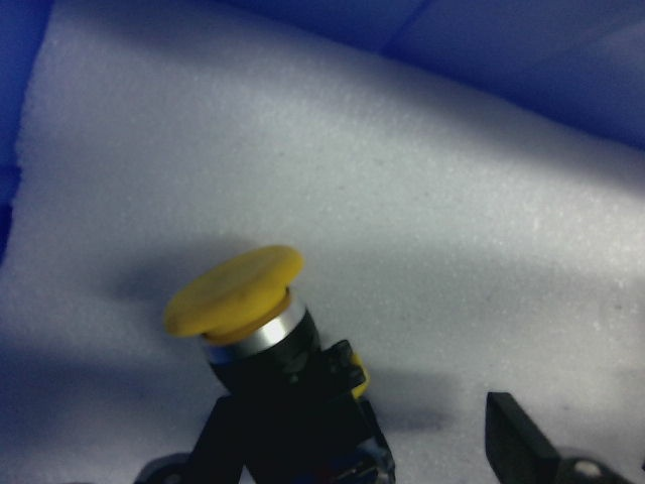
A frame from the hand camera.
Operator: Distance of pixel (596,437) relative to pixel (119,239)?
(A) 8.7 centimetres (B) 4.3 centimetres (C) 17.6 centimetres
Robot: (C) 17.6 centimetres
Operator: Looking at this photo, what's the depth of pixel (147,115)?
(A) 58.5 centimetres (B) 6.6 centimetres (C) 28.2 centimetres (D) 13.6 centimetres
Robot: (D) 13.6 centimetres
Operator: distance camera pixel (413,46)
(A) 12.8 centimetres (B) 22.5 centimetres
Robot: (A) 12.8 centimetres
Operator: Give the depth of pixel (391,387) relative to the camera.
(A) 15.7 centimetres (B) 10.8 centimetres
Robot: (A) 15.7 centimetres
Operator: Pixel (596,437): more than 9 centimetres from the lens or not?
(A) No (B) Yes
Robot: (B) Yes
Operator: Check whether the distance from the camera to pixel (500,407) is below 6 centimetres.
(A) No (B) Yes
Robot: (A) No
